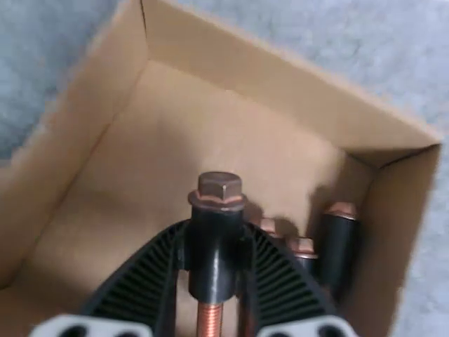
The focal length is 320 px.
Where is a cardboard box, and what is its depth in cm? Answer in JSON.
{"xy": [280, 78], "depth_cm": 15.4}
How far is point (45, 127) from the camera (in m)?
0.124
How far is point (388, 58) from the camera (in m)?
0.215
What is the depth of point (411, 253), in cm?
13.2
